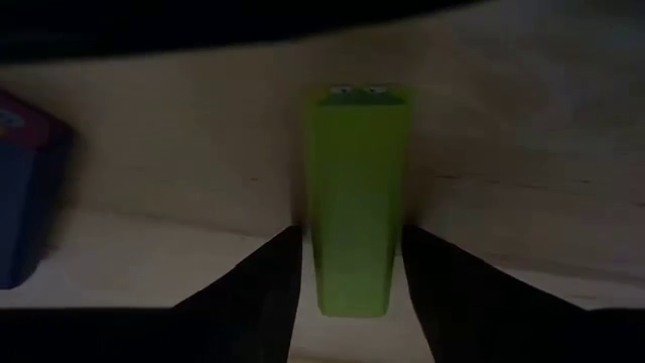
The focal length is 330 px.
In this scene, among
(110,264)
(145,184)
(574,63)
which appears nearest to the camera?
(574,63)

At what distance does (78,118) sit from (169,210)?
3.6 cm

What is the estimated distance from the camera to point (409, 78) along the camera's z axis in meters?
0.075

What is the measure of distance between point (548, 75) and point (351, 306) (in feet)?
0.271

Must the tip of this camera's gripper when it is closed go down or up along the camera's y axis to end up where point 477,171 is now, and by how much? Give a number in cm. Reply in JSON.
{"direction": "up", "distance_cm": 2.2}

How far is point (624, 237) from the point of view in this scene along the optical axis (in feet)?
0.308

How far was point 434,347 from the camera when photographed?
8.4cm

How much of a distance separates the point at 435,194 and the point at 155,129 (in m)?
0.080

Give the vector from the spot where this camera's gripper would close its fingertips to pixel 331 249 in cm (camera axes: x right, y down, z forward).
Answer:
(-0.8, 0.0, -1.6)

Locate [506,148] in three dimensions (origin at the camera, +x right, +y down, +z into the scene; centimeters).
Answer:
(4.6, -0.9, 8.2)

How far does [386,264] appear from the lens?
9.6 cm

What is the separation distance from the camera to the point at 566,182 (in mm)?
86

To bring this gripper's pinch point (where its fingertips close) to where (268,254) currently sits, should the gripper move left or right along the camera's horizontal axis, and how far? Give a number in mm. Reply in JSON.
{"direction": "left", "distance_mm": 24}

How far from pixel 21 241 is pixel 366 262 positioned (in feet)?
0.359

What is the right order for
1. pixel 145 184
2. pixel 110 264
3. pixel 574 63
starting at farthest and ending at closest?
pixel 110 264 → pixel 145 184 → pixel 574 63

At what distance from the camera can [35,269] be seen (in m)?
0.132

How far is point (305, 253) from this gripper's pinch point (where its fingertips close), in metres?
0.017

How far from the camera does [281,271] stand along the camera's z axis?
7.5cm

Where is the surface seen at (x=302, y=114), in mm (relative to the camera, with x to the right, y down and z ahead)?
(-6, -18, 83)

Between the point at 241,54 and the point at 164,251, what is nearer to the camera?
the point at 241,54

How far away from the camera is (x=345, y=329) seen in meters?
0.133

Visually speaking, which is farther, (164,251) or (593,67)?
(164,251)

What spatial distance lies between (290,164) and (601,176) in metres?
0.082

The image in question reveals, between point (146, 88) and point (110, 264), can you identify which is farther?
point (110, 264)

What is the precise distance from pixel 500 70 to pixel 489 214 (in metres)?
0.042

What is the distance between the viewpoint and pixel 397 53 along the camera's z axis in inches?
2.85

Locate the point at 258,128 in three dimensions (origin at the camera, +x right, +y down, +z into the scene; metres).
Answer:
(-0.017, -0.015, 0.086)
